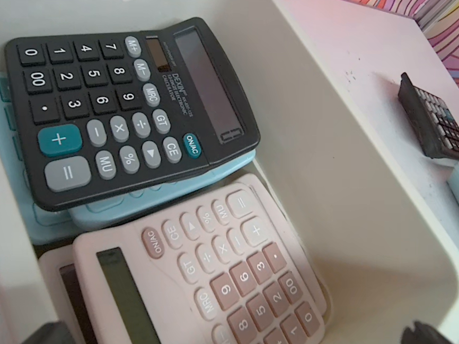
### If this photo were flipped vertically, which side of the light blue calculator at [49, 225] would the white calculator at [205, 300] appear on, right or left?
right

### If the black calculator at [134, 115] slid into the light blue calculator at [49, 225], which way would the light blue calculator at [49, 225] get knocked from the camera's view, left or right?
left

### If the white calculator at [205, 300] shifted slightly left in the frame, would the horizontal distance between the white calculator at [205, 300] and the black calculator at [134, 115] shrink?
yes

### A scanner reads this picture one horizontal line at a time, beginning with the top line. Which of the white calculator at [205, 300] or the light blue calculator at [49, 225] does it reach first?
the light blue calculator

